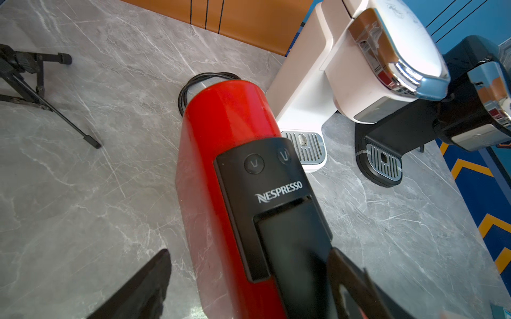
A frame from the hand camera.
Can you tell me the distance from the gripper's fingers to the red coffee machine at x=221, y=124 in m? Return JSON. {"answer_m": 0.083}
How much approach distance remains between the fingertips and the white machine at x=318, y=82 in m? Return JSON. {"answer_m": 0.237}
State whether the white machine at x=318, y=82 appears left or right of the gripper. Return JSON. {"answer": "right"}
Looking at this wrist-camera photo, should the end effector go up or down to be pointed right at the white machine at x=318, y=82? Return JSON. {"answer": "up"}
